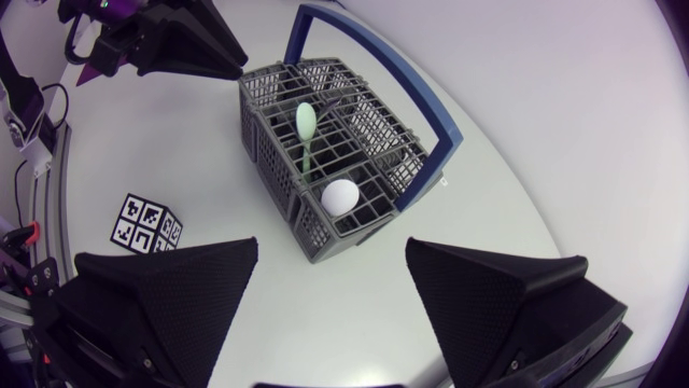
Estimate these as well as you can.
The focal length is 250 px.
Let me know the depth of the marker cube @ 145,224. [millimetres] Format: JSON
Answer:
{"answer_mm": 195}
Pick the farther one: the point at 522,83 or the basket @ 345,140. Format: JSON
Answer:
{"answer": "point at 522,83"}
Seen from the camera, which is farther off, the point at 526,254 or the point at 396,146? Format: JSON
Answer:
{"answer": "point at 526,254"}
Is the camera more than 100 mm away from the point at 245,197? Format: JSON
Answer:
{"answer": true}
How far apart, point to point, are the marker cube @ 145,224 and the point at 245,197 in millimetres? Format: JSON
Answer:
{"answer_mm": 138}
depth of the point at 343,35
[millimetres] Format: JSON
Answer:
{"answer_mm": 614}
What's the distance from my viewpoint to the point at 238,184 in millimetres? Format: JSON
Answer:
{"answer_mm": 311}
